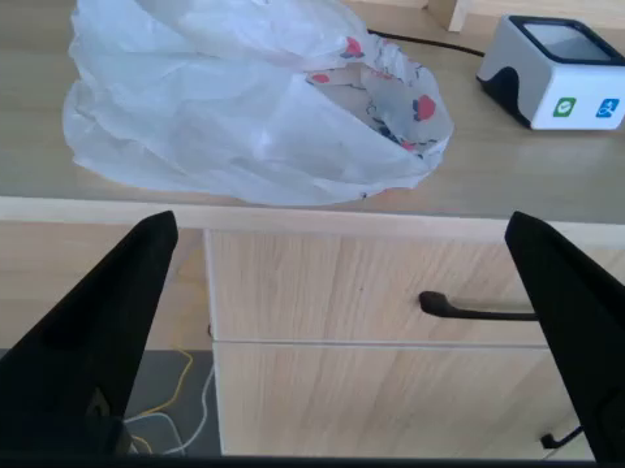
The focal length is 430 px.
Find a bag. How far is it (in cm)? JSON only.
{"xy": [242, 98], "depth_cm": 21.1}
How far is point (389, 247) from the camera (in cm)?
31.7
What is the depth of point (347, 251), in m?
0.32
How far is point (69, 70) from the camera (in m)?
0.40
